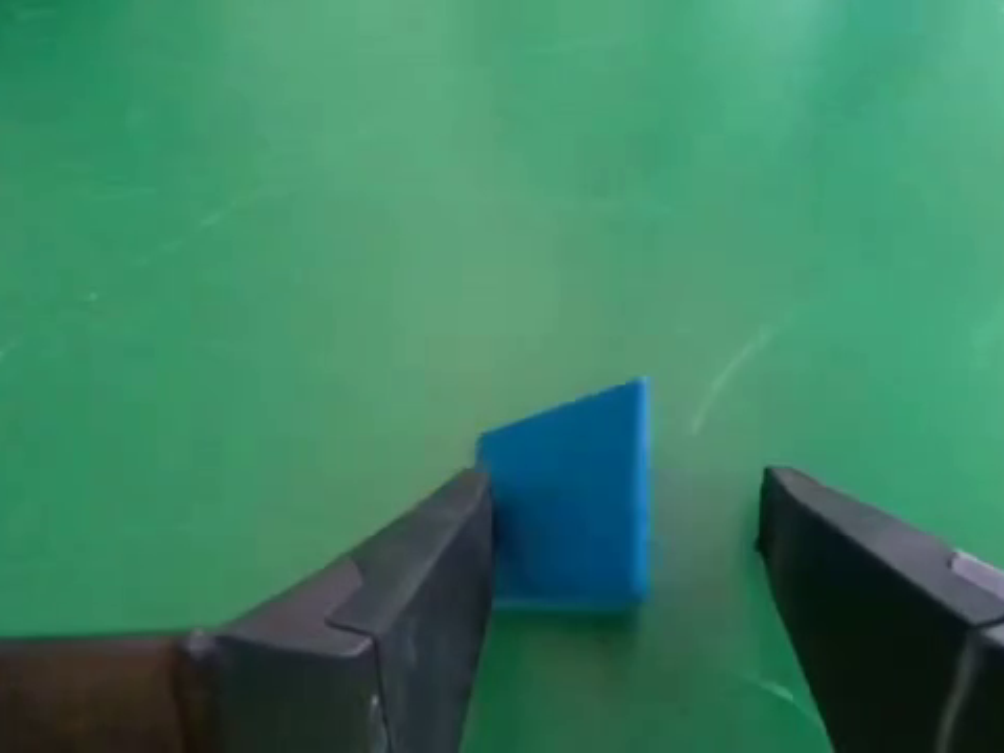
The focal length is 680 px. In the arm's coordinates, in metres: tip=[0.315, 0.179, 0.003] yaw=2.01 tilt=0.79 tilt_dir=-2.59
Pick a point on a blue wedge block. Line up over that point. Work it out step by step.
Blue wedge block: at (569, 492)
Spot straight below the gripper: (639, 494)
Error right in the picture ≈ -0.010 m
Error up in the picture ≈ -0.001 m
Picture right, in the arm's axes = (cos(yaw), sin(yaw)) = (cos(2.01), sin(2.01)) = (-0.425, 0.905)
Picture up, in the arm's axes = (-sin(yaw), cos(yaw)) = (-0.905, -0.425)
Move = error right · picture right + error up · picture up = -0.010 · (-0.425, 0.905) + (-0.001) · (-0.905, -0.425) = (0.005, -0.009) m
New position = tip + move = (0.315, 0.179) + (0.005, -0.009) = (0.320, 0.170) m
Length of the move = √(0.005² + (-0.009)²) = 0.010 m
Lined up before the move (within 0.02 m)? 0.010 < 0.02, so yes
